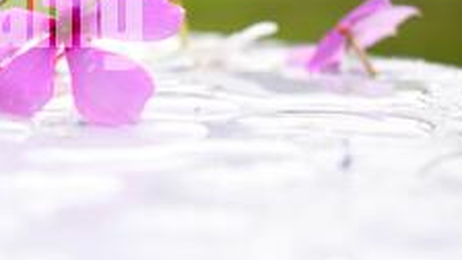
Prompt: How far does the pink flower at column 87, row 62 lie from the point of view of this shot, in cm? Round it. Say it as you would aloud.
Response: thirty centimetres

